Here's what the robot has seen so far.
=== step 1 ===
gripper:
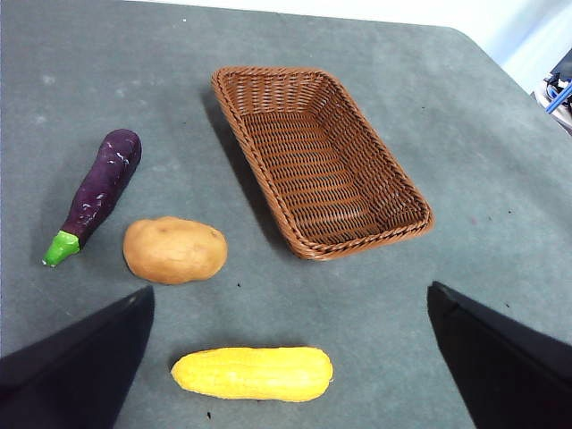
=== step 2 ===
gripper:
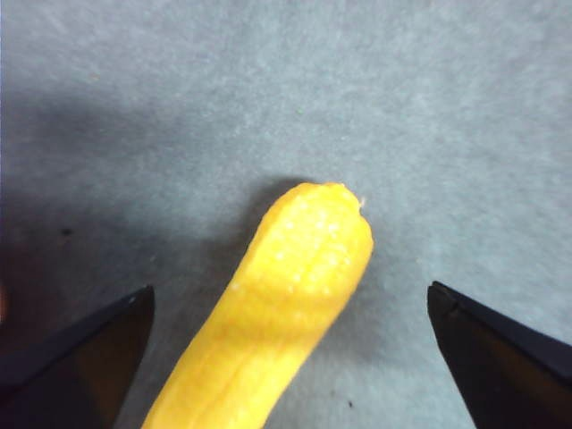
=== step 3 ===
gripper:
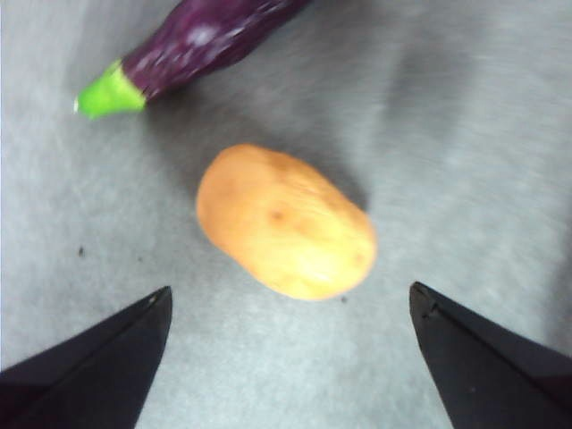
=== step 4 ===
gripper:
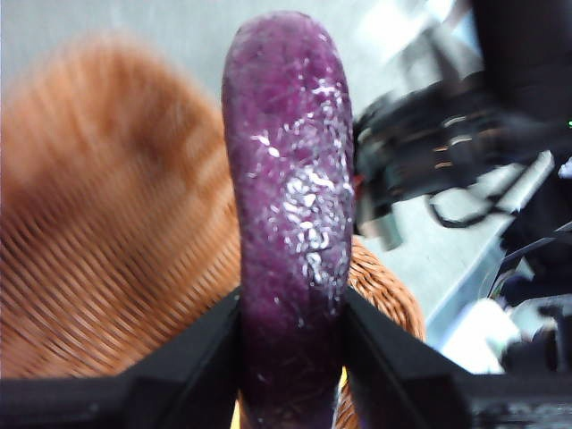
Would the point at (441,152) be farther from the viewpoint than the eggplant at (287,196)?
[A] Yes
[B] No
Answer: [A]
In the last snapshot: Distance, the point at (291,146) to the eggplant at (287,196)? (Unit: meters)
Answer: 0.011m
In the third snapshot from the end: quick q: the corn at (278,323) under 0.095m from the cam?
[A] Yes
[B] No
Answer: [B]
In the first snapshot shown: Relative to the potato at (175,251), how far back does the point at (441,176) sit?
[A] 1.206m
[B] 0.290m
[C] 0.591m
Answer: [B]
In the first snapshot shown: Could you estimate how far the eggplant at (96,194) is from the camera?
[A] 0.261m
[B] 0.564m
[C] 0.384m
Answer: [C]
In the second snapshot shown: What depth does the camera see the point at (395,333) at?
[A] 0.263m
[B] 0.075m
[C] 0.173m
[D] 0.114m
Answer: [C]
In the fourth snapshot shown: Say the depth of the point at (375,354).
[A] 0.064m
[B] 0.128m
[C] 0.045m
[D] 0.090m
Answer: [D]
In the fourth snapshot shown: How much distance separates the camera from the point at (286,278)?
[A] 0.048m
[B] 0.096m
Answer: [B]
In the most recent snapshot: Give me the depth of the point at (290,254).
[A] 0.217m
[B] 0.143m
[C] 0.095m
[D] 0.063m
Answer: [C]
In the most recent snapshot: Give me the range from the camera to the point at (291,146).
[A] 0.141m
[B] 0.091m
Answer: [B]
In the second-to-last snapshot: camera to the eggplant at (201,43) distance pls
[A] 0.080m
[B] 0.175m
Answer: [B]
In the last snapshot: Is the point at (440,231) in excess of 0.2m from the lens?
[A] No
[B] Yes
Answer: [B]
